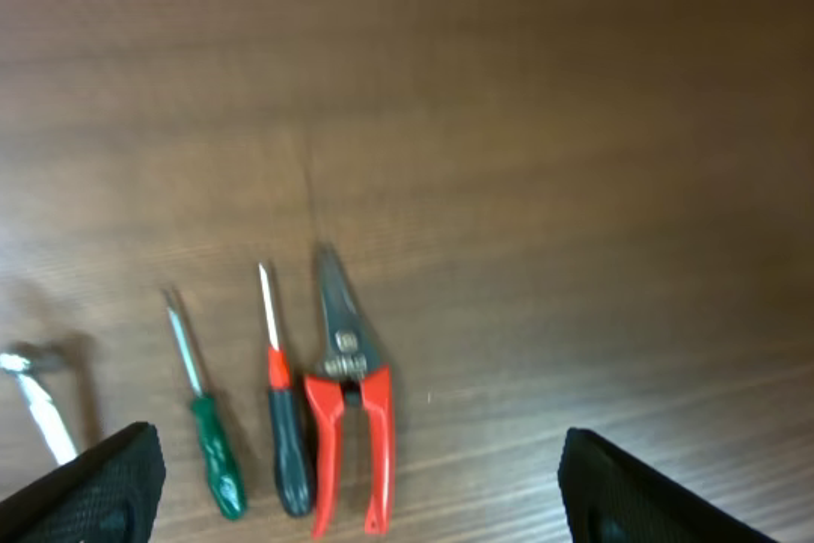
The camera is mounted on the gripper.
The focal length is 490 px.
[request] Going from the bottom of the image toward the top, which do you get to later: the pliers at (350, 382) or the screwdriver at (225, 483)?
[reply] the pliers
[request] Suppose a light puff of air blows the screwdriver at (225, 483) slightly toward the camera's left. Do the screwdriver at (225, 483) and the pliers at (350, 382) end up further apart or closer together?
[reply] further apart
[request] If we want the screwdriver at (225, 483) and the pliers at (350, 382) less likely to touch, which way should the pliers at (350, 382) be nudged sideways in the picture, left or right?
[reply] right
